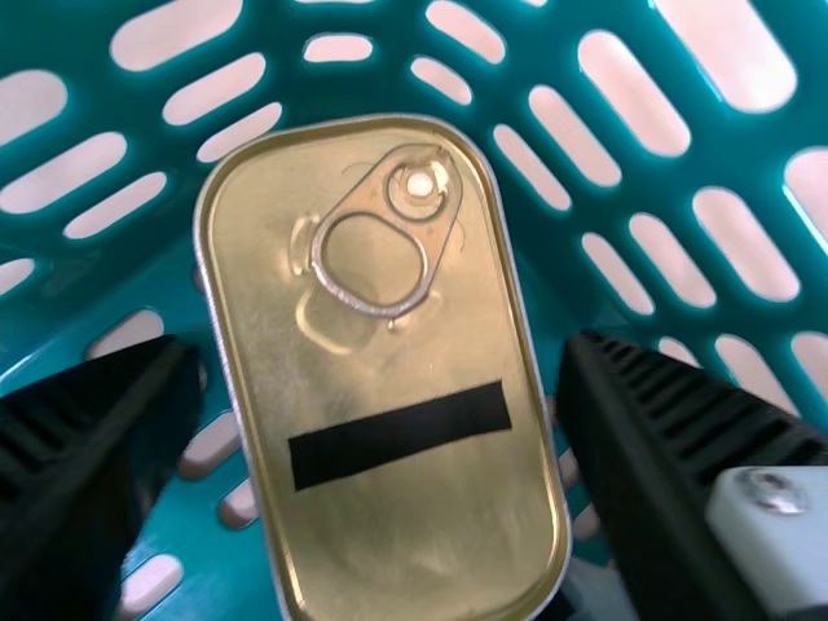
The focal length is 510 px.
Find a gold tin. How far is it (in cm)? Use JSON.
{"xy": [387, 516], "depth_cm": 9.6}
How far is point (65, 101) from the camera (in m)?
0.074
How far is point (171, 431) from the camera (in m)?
0.102
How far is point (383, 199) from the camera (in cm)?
9.7
